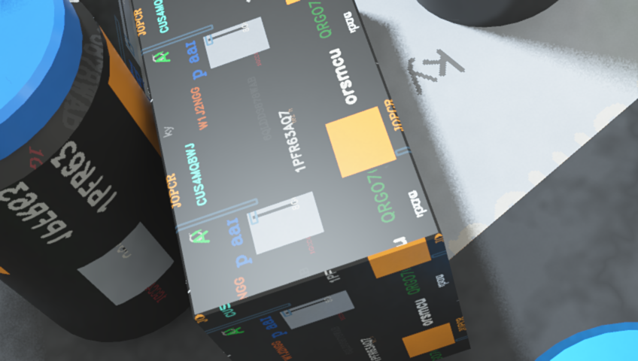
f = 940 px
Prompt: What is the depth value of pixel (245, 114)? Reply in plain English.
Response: Looking through the camera, pixel (245, 114) is about 27.8 centimeters away.

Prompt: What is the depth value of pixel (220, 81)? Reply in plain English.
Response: Looking through the camera, pixel (220, 81) is about 28.6 centimeters away.

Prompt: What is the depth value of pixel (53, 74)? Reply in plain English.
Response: Looking through the camera, pixel (53, 74) is about 24.7 centimeters away.

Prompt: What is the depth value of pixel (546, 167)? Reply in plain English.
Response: Looking through the camera, pixel (546, 167) is about 35.0 centimeters away.

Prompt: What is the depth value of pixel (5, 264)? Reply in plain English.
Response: Looking through the camera, pixel (5, 264) is about 28.8 centimeters away.

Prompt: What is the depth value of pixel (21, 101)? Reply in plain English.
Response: Looking through the camera, pixel (21, 101) is about 24.1 centimeters away.

